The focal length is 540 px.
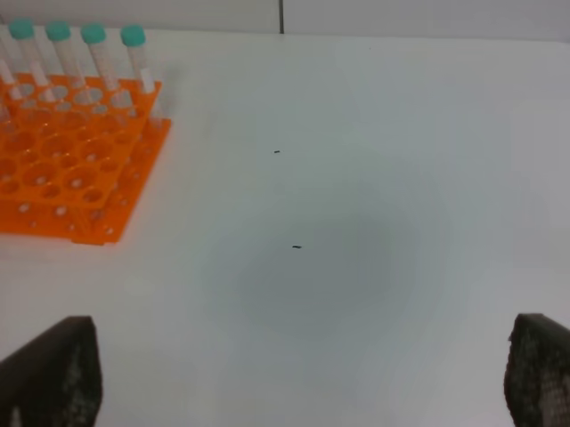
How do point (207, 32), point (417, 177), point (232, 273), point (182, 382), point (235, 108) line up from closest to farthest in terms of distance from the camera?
1. point (182, 382)
2. point (232, 273)
3. point (417, 177)
4. point (235, 108)
5. point (207, 32)

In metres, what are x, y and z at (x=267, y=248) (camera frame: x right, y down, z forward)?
(-0.017, 0.030, 0.472)

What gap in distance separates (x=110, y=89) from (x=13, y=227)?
0.509 feet

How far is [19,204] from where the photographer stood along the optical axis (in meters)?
0.476

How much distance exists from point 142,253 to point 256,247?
99 mm

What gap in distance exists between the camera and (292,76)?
25.03 inches

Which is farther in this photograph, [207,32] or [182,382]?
[207,32]

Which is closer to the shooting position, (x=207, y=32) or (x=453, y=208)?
(x=453, y=208)

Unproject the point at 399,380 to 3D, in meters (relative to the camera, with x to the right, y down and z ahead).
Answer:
(0.081, 0.119, 0.392)

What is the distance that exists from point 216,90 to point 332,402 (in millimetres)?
381

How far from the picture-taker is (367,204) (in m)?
0.502

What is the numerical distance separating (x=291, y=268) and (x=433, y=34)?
0.390 metres

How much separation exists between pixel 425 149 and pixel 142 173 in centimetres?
28.1

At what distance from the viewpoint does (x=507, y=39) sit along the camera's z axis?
0.672 metres

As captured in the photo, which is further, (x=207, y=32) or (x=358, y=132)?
(x=207, y=32)

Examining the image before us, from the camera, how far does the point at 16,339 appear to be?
1.383 feet

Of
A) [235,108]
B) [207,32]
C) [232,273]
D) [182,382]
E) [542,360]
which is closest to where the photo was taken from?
[542,360]

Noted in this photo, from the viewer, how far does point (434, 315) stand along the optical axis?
426mm

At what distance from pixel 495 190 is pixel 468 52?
0.229 m

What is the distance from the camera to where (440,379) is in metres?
0.392

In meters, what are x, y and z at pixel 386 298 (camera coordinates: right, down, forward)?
(0.080, 0.068, 0.436)

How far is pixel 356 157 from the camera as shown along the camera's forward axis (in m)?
0.544

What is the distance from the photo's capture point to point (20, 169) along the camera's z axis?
46.8 cm
